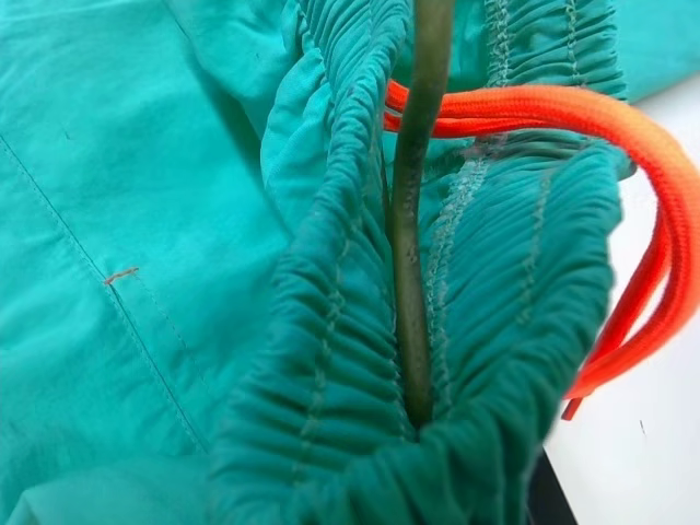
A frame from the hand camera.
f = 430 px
Q1. Which has the larger distance to the camera, the point at column 512, row 18 or the point at column 555, row 359?
A1. the point at column 512, row 18

Q2. Looking at this photo, what's the depth of the point at column 547, row 69, in inches?
A2. about 3.5 inches

Q3. Given 1 inch, is the point at column 567, row 337 nearer the camera than that?
A3. no

